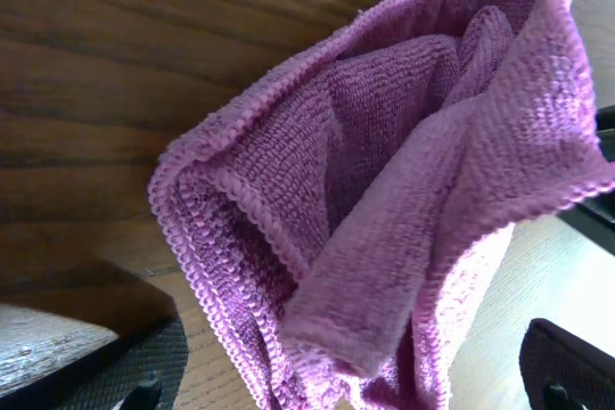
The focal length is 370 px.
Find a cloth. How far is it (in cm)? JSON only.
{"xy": [342, 193], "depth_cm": 11.0}
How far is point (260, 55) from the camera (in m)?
0.098
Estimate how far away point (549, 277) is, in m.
0.365
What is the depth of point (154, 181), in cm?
7.9
